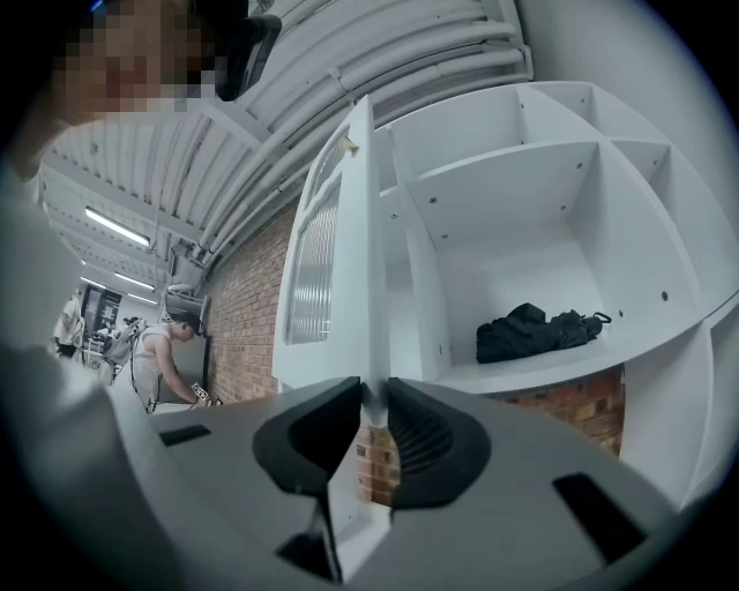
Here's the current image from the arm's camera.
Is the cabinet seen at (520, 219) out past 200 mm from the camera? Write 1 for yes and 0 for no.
1

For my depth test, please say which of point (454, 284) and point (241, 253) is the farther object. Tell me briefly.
Probably point (241, 253).

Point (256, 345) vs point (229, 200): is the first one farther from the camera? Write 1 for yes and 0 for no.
0

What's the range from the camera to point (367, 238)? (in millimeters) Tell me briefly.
About 140 mm.

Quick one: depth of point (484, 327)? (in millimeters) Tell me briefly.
Somewhere near 311 mm.

